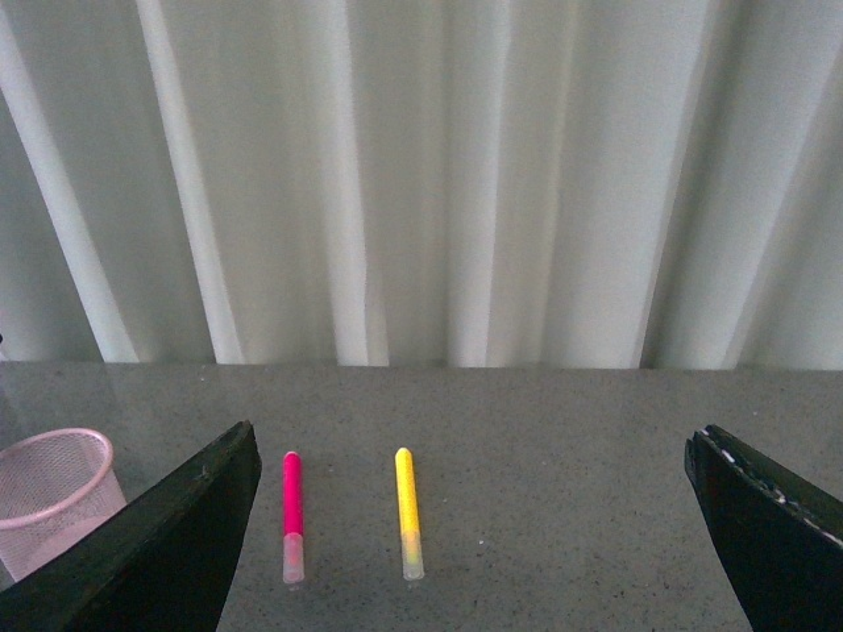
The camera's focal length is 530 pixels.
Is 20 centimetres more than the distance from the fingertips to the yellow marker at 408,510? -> nope
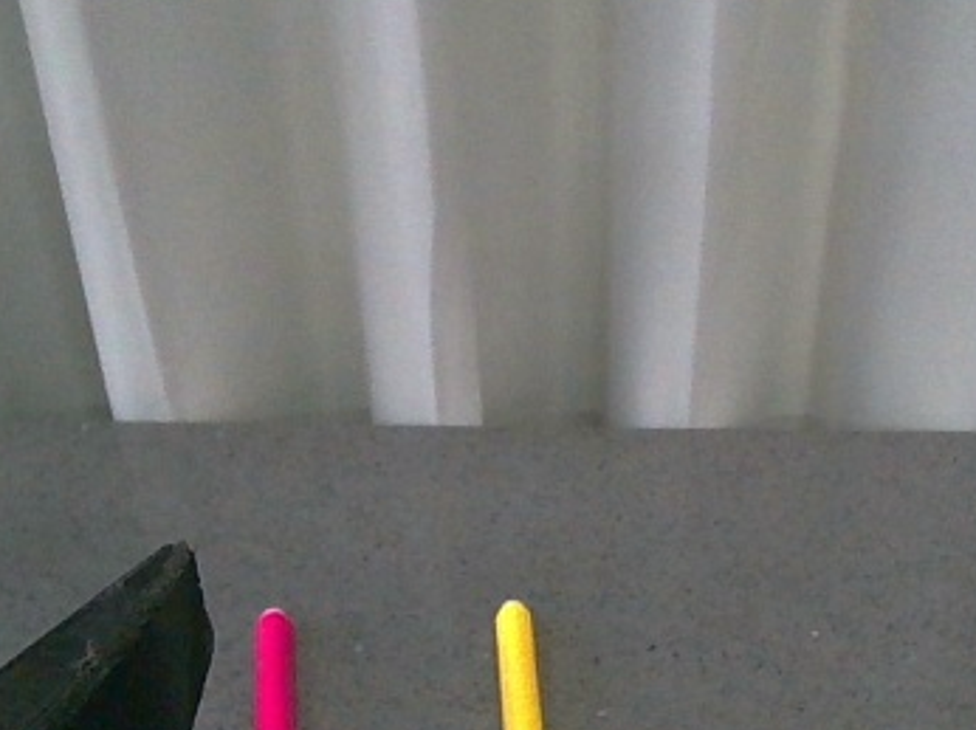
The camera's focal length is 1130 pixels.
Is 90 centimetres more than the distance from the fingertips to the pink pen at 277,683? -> yep
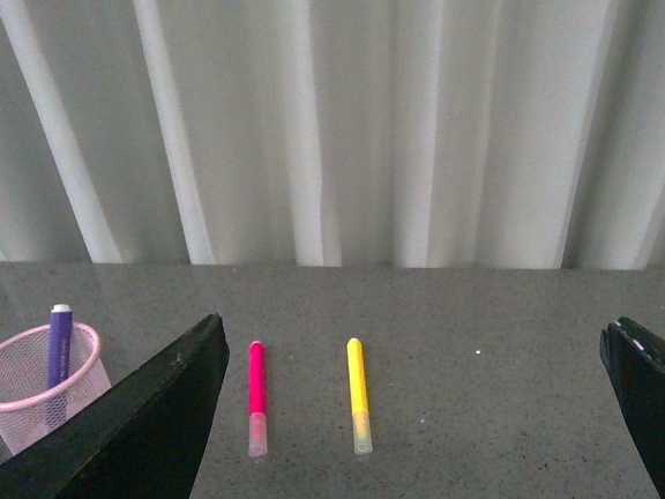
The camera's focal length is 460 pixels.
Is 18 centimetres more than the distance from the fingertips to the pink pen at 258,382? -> nope
